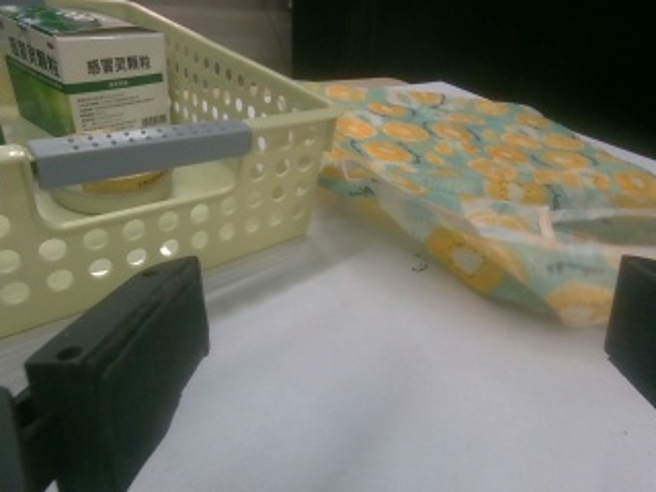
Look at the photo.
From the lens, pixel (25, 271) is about 18 cm away.
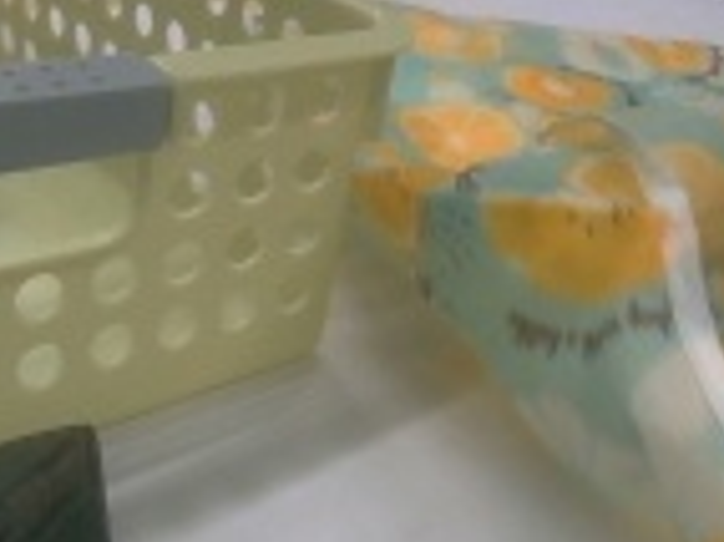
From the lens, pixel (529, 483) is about 24 cm away.
